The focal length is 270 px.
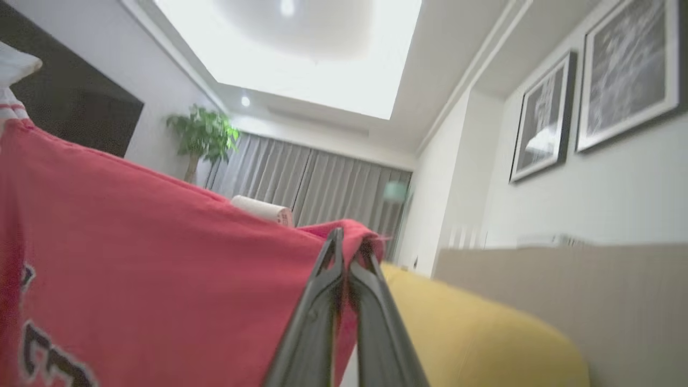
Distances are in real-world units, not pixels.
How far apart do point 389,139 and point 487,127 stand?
1.823 metres

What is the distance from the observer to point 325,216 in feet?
12.616

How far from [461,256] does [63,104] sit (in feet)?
9.682

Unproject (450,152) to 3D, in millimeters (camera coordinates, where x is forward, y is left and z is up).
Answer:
(2156, -860, 508)

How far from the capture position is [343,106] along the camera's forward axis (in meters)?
3.200

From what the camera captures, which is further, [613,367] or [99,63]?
[99,63]

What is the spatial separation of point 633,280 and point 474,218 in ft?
4.515

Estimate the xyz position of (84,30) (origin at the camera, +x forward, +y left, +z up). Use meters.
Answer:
(1.933, 2.037, 1.443)

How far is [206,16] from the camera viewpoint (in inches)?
98.07

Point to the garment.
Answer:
[162,258]

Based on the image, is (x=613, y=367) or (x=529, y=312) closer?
(x=613, y=367)

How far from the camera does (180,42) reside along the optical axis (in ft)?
9.097

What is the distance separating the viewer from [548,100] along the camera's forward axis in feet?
4.457

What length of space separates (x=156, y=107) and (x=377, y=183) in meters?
2.828

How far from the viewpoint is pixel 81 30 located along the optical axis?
191.4 cm

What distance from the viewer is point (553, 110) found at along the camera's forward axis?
130.2cm

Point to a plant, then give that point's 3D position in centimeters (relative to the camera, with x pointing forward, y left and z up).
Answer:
[201, 135], at (318.8, 173.1, 97.0)

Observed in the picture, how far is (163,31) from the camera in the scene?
8.616ft

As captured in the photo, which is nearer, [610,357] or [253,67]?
[610,357]
